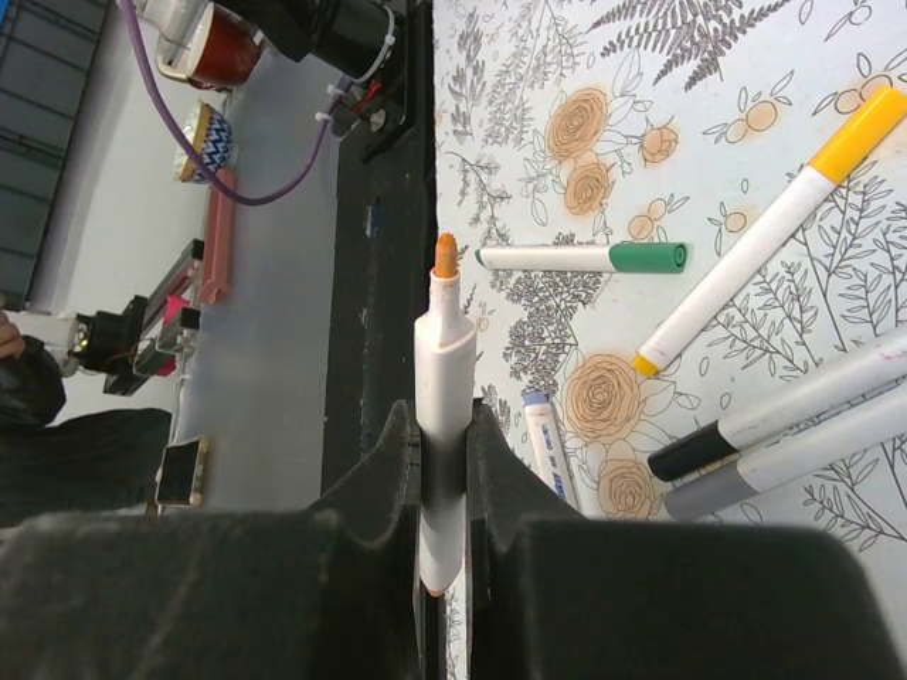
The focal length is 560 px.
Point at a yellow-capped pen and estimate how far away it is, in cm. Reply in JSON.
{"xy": [883, 112], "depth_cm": 17.7}
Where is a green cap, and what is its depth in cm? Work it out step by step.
Pixel: (634, 258)
Opposite edges: (610, 257), (686, 257)
Size in pixels = 686 − 610 = 76 px
Physical size ≈ 3.2 cm
Depth = focal length × physical size / size in pixels = 560 × 3.2 / 76 = 23.6 cm
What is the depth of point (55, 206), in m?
2.001
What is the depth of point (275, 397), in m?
0.513
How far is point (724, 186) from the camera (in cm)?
22.0
